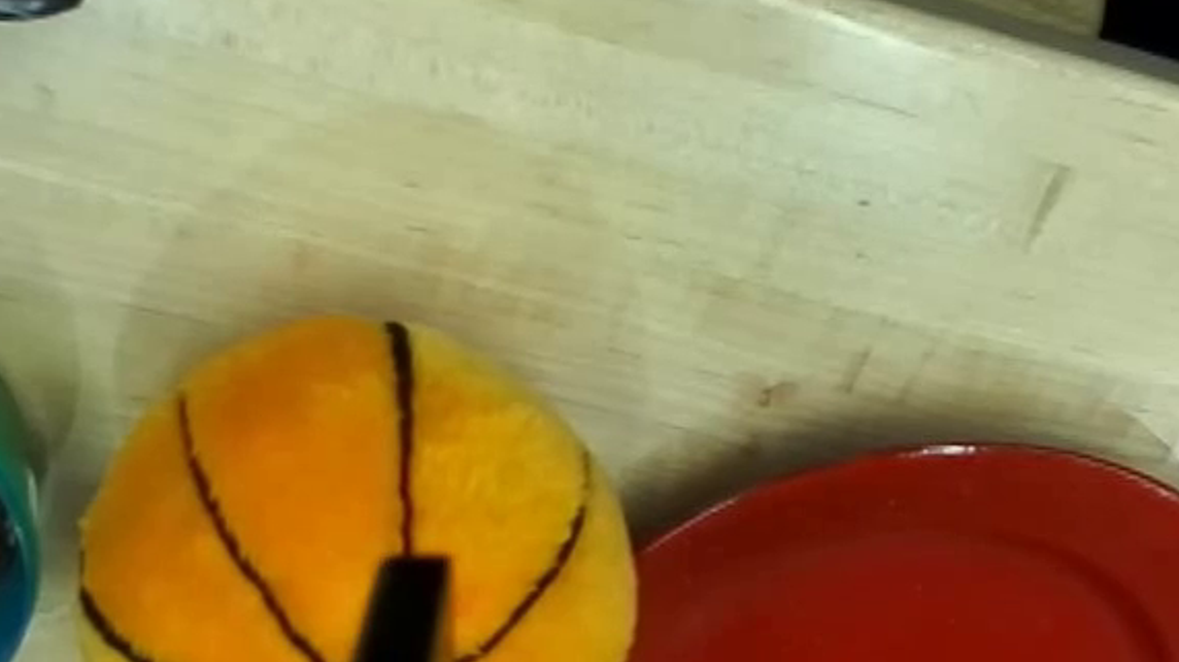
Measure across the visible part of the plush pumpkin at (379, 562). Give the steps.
Actual span ≈ 13.5 cm
Edge pixels: (82, 521), (633, 597)
Apparent span = √((633 - 82)² + (597 - 521)²) = 556 px
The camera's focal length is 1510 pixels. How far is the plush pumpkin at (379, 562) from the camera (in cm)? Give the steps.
Depth = focal length × actual span / apparent span = 1510 × 13.5 / 556 = 36.7 cm
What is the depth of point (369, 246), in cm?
39.5
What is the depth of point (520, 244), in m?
0.40
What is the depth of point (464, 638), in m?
0.34
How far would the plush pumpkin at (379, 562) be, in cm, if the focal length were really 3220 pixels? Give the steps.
Depth = focal length × actual span / apparent span = 3220 × 13.5 / 556 = 78.2 cm
